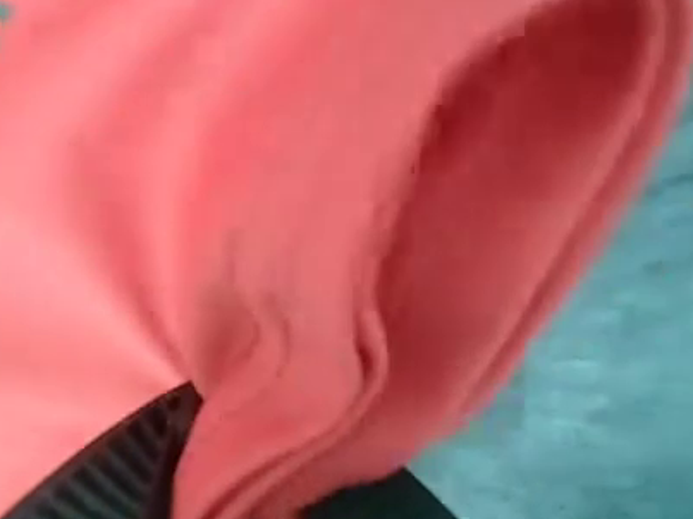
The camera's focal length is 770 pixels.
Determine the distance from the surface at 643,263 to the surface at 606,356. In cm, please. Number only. 2.1
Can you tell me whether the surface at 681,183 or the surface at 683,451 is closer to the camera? surface at 681,183
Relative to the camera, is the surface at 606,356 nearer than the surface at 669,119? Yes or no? No.
